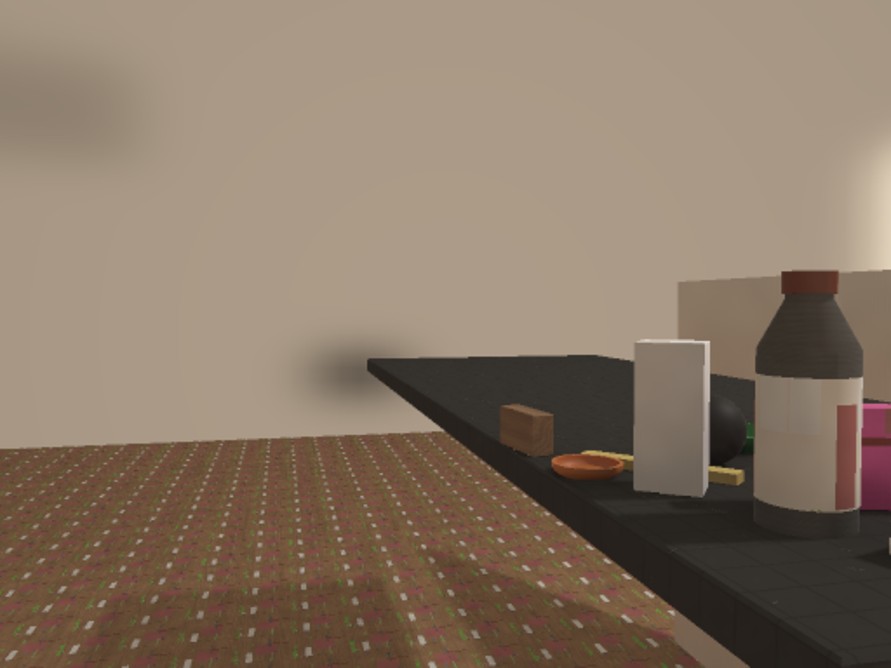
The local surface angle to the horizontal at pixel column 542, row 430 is 90°.
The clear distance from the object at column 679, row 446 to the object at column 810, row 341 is 4.1 cm.
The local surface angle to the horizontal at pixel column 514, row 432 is 90°.
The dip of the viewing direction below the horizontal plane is 2°.
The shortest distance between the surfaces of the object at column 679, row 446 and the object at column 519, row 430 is 10.3 cm.
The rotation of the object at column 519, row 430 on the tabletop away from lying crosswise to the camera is 70°.
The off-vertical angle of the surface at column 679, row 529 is 90°.
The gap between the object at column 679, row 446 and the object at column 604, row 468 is 1.5 cm.
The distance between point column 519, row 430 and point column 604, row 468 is 12.2 cm.
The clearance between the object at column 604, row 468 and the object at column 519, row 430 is 4.2 cm.
